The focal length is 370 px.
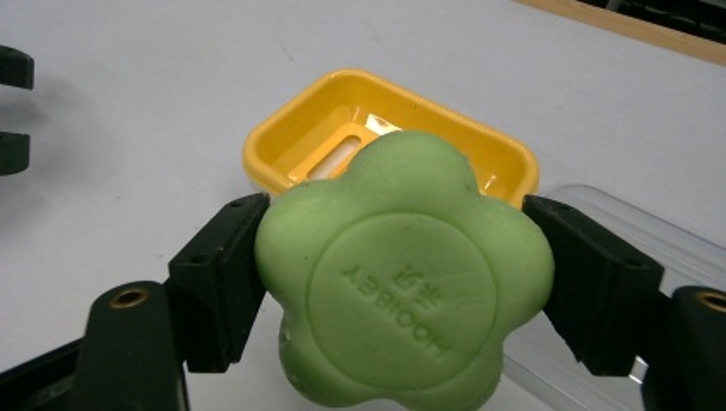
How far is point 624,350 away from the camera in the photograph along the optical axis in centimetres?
6.9

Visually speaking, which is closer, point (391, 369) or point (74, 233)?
point (391, 369)

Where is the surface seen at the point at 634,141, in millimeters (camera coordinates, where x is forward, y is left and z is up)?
(233, -171, 40)

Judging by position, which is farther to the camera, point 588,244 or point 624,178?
point 624,178

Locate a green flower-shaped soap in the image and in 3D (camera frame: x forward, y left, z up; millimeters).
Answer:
(403, 279), at (69, -8, -14)

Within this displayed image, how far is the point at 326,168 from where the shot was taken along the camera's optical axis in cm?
21.0

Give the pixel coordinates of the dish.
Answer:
(386, 129)

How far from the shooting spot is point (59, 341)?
0.164 metres

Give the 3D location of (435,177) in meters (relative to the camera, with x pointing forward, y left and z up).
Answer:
(0.068, -0.013, 0.005)

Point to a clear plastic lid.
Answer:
(625, 232)

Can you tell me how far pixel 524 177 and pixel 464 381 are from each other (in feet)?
0.404

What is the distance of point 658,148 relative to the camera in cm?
22.9

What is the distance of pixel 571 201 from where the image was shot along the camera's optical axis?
205mm

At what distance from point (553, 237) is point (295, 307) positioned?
0.189 feet

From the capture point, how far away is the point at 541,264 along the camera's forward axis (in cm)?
7.3

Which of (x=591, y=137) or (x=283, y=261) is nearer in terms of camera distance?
(x=283, y=261)

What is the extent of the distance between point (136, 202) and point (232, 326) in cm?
17.1

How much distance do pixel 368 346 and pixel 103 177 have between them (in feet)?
0.706

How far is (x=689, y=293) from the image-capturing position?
2.51 inches

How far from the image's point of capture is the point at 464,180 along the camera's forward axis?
0.240 ft
